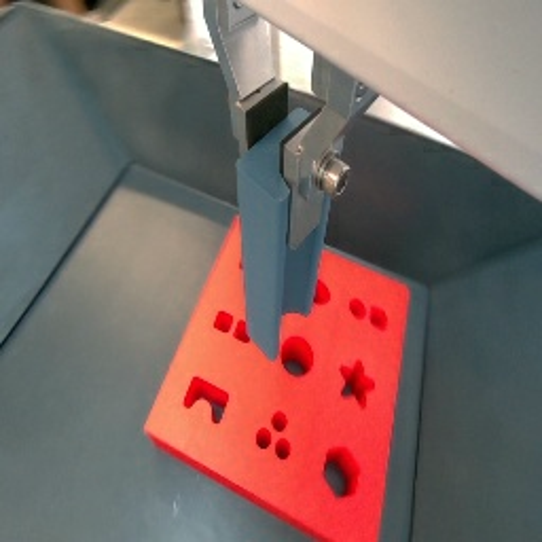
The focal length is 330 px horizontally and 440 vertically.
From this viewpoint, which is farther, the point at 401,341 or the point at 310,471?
the point at 401,341

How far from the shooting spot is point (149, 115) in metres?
0.486

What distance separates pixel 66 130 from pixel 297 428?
0.448 m

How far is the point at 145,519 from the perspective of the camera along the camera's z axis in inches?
13.04

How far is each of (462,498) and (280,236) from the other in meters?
0.309

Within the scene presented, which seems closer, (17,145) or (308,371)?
(308,371)

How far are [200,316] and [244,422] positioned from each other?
103 millimetres

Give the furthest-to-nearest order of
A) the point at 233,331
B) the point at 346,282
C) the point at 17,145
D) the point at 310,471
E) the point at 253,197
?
1. the point at 17,145
2. the point at 346,282
3. the point at 233,331
4. the point at 310,471
5. the point at 253,197

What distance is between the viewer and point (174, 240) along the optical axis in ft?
1.578

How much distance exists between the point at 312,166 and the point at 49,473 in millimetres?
382

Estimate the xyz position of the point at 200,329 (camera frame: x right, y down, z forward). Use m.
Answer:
(-0.072, 0.049, 0.369)

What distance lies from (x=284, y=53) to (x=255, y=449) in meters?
0.381

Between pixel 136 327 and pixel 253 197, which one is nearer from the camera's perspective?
pixel 253 197

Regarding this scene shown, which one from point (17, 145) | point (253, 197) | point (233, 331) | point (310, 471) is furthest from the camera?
point (17, 145)

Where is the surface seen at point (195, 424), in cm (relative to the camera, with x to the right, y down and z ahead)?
(-6.8, 11.4, 32.5)

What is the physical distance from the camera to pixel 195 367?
1.148 ft

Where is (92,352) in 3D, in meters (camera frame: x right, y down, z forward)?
(-0.212, 0.075, 0.402)

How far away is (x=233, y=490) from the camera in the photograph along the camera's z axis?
13.30 inches

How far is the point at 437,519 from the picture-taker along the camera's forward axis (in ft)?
1.055

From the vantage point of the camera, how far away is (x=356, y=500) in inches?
11.91

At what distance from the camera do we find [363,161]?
411 mm

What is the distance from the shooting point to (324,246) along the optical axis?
0.496m

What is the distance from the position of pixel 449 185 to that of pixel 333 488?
0.289m
